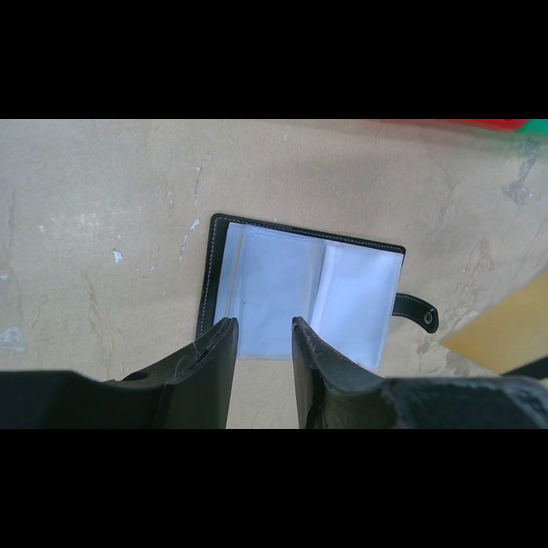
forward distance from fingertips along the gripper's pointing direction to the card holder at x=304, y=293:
5.3 cm
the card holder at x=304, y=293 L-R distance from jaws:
right by 2.7 cm
